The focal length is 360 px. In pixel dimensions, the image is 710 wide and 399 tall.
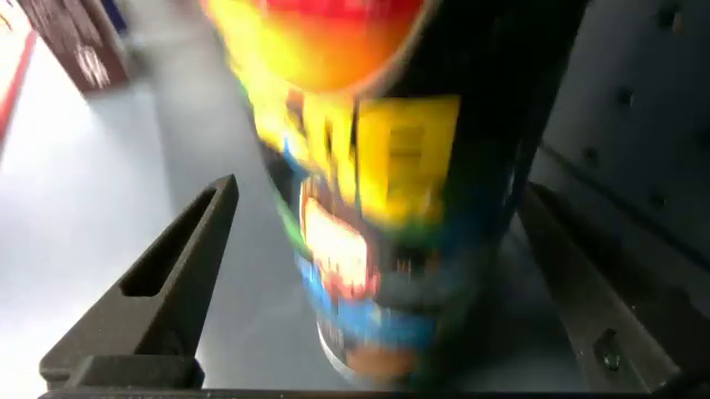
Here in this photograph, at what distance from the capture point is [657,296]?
0.074m

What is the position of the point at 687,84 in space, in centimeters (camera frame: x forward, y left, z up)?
(10.6, -9.7, 3.3)

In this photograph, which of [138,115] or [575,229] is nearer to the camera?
[575,229]

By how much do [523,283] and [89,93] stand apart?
38.8 centimetres

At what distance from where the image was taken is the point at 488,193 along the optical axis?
0.077 meters

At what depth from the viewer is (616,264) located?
0.081 metres

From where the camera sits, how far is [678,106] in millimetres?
110

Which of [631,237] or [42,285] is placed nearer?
[631,237]

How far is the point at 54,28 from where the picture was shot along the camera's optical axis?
29.2 centimetres

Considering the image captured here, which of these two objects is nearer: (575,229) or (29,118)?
(575,229)

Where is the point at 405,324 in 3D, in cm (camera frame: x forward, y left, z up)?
(10.5, -1.5, -3.6)

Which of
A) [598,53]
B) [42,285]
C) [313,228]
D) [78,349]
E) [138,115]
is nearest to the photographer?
[78,349]

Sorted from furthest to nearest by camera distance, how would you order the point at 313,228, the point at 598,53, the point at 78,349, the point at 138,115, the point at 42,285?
the point at 138,115, the point at 42,285, the point at 598,53, the point at 313,228, the point at 78,349

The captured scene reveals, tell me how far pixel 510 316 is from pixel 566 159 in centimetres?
8.5

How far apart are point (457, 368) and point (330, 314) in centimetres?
9.2

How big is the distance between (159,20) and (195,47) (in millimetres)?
111

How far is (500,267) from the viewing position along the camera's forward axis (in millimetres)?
202

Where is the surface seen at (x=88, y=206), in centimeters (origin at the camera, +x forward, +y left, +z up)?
(26.2, 19.3, -0.6)

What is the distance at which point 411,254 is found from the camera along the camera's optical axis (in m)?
0.085

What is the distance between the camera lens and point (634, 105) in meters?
0.121

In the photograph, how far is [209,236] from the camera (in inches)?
3.82

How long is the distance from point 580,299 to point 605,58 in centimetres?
8.7

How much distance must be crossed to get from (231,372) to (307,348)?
0.038 meters
